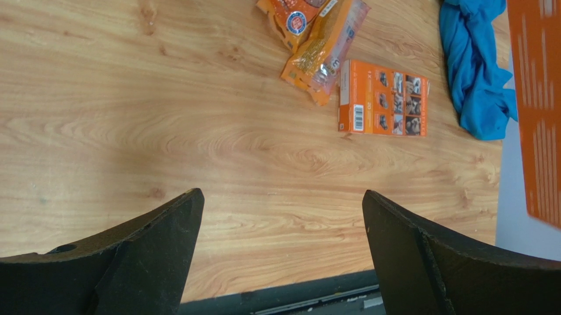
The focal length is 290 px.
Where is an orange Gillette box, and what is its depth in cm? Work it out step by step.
Position in the image: (384, 93)
Edge pixels: (381, 134), (385, 67)
Size in the image = sqrt((385 - 381)^2 + (134 - 67)^2) = 67 px
Physical size: about 9.8 cm
Distance from the camera = focal length * physical size / size in the image = 290 * 9.8 / 67 = 42.4 cm
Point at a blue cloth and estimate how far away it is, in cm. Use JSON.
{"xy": [484, 101], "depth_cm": 55.4}
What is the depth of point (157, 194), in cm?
28.2
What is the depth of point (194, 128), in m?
0.299
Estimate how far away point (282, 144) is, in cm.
35.6
